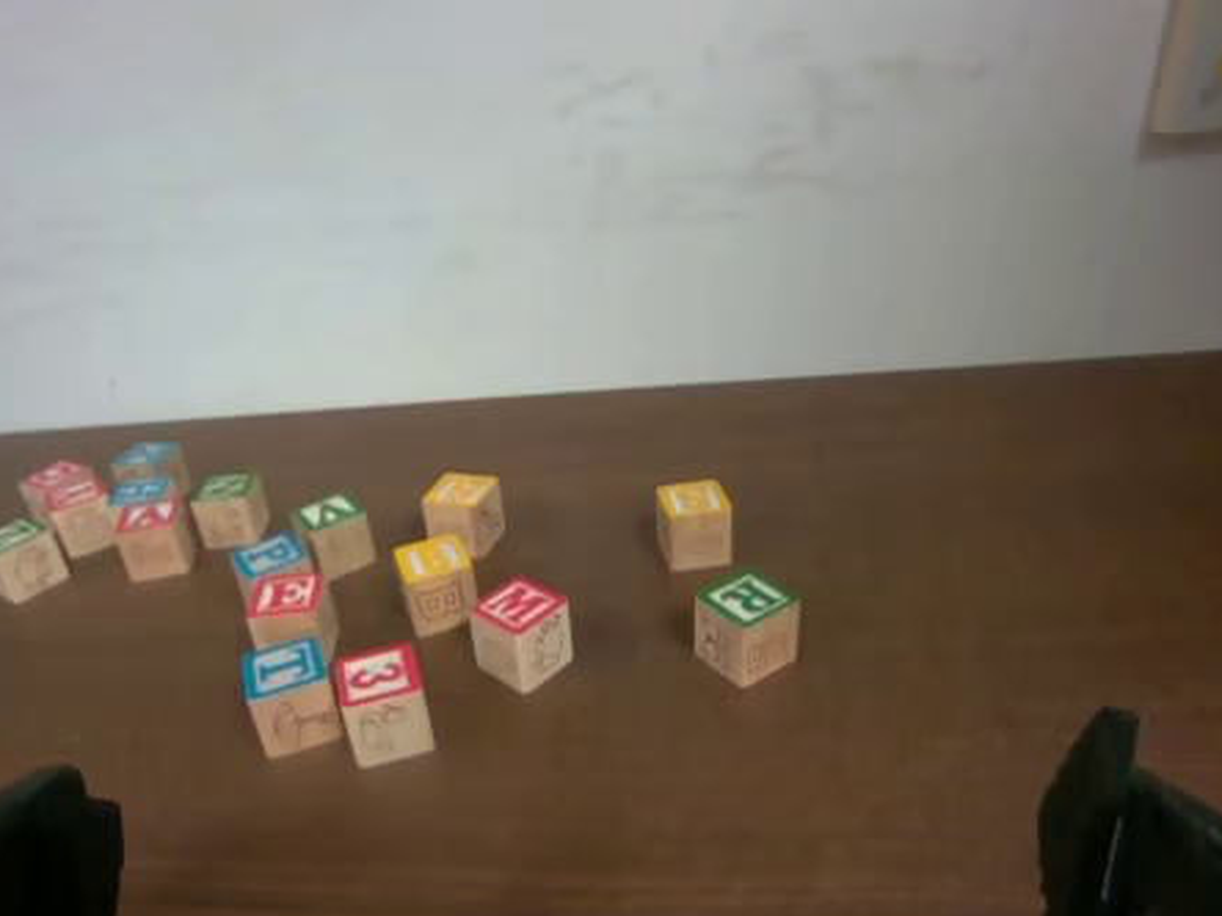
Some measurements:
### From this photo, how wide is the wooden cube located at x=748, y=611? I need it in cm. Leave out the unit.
3.8

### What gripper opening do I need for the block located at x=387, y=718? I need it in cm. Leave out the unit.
3.0

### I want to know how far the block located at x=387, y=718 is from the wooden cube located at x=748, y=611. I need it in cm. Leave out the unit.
14.3

